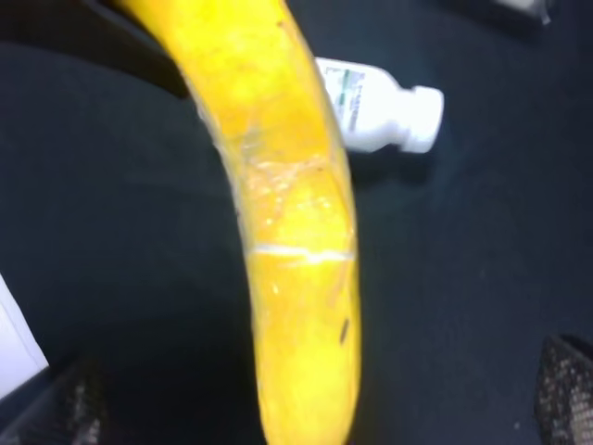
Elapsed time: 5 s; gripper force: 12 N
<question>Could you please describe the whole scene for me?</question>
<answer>A long, curved yellow object that looks like a banana extends down the middle of the view over a dark surface. A small white bottle with a white cap lies partly behind it, and a flat white item shows at the left edge. Blurry dark shapes, possibly parts of the gripper, appear in the bottom corners.</answer>
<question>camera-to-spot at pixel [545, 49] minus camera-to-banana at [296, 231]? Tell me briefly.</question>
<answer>About 9.9 inches.</answer>
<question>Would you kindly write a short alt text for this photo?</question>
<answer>A curved yellow banana-like object above a dark surface, with a small white bottle lying behind it.</answer>
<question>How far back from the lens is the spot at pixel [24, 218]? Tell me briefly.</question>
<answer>15.8 inches.</answer>
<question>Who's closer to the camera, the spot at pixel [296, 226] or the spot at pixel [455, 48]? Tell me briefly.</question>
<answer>The spot at pixel [296, 226] sits closer.</answer>
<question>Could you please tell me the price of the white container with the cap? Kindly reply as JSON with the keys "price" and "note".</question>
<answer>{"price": null, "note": "The price can't be told from this photo."}</answer>
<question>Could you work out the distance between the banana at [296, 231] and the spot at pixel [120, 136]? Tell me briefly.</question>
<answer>Just about 11.3 inches.</answer>
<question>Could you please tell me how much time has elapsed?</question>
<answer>The elapsed time is 5 s.</answer>
